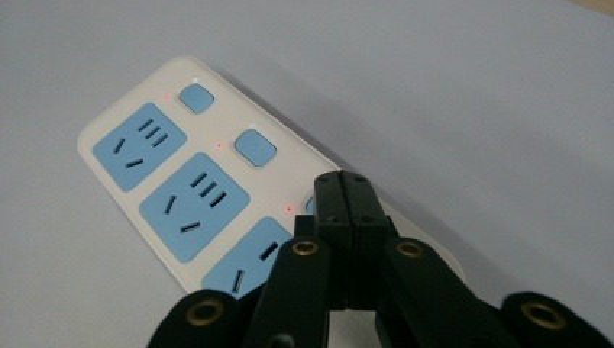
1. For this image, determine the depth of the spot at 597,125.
Approximately 5.3 inches
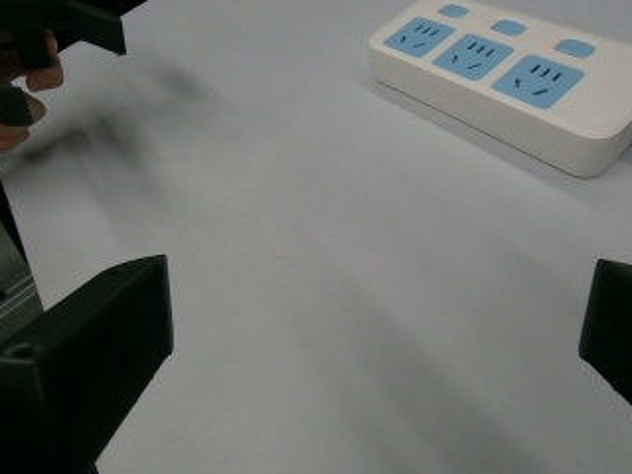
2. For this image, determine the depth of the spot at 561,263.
Approximately 7.6 inches
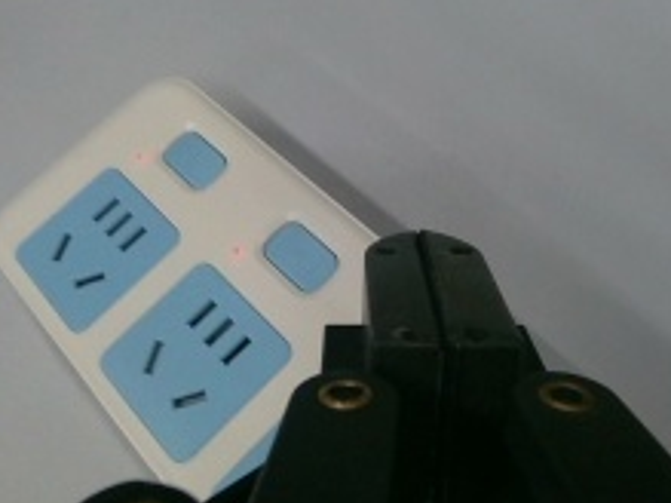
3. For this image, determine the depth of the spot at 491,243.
Approximately 6.8 inches
